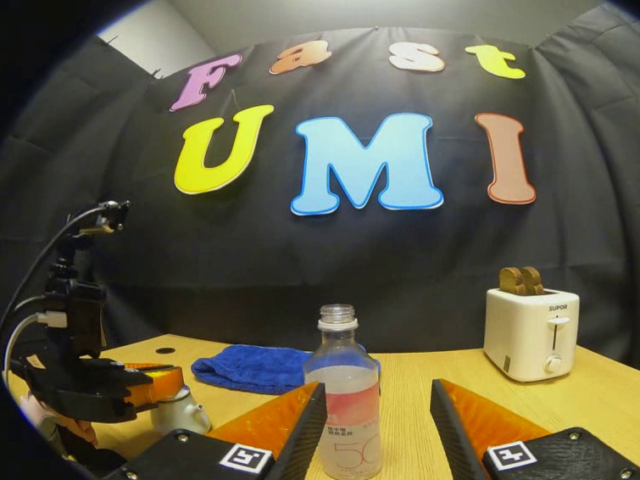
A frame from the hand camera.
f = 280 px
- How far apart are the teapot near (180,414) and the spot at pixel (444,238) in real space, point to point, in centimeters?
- 60.2 centimeters
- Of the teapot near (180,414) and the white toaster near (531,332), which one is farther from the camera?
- the white toaster
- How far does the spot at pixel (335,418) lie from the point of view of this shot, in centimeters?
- 15.0 centimeters
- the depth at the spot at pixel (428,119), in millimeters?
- 616 millimeters
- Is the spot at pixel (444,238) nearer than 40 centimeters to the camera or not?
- no
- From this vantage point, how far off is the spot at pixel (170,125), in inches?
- 34.1 inches
